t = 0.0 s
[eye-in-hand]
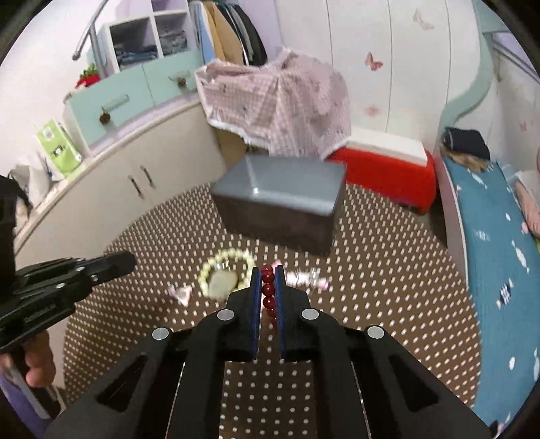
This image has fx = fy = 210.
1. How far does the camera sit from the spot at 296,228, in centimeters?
21.3 cm
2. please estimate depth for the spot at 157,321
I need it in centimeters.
19.8 cm
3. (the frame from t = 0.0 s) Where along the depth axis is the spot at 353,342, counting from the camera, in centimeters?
6.6 cm
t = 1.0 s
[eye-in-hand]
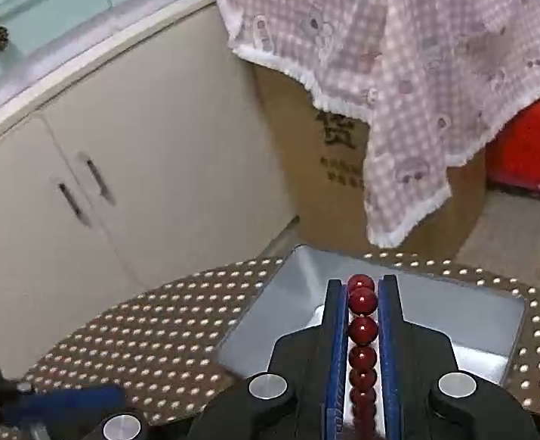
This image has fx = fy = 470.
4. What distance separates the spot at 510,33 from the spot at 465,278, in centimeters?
87.4 cm
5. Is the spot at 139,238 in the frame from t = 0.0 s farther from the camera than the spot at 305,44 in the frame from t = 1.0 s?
no
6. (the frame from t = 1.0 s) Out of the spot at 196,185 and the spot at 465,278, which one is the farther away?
the spot at 196,185
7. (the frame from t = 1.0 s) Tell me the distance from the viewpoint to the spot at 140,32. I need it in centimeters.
87.0 cm
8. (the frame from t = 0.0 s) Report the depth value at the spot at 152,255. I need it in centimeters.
27.2 cm
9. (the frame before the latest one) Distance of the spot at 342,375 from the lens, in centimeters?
4.7 cm
